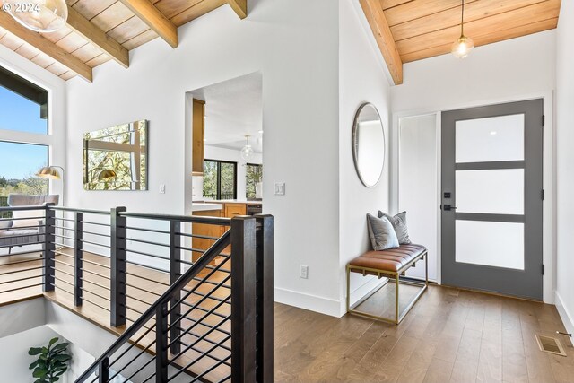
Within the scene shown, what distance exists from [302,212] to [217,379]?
153cm

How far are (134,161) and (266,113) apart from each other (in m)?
2.32

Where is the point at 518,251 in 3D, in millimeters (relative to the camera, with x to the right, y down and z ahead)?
(2420, 627, 3186)

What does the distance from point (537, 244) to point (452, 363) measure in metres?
1.94

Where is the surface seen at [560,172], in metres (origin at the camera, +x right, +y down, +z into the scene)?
(2.44, -0.17, 2.72)

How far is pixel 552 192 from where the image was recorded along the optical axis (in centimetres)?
298

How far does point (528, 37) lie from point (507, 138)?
1.02m

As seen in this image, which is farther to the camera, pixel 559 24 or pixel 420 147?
pixel 420 147

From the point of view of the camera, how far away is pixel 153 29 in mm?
3527

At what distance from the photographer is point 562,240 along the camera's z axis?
8.71 ft

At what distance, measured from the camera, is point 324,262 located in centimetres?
274

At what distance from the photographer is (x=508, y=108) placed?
10.6ft

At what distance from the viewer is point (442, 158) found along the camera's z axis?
361cm

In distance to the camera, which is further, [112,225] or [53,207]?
[53,207]

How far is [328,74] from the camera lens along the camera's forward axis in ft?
8.88

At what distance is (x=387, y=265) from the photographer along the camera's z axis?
2.63 meters

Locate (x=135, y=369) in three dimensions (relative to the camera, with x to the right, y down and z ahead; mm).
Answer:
(-1103, 1297, 2229)

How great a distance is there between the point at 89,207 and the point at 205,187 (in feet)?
11.5

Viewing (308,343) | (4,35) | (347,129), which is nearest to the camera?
(308,343)

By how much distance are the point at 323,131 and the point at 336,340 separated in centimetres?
171

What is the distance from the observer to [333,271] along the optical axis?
269 centimetres

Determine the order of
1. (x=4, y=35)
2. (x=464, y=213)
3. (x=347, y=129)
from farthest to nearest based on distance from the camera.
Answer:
(x=4, y=35) → (x=464, y=213) → (x=347, y=129)

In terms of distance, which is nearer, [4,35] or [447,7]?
[447,7]
